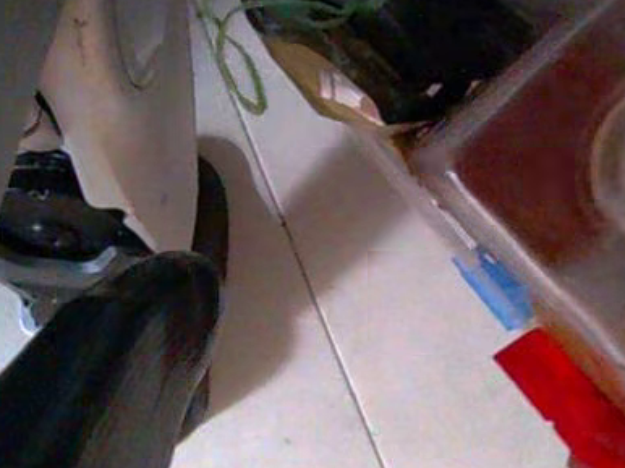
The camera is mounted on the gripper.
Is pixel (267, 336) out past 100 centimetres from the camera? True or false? False
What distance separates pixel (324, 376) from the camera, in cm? 55.3 centimetres
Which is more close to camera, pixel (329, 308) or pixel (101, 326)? Pixel (101, 326)
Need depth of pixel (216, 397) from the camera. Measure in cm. 55.6 centimetres
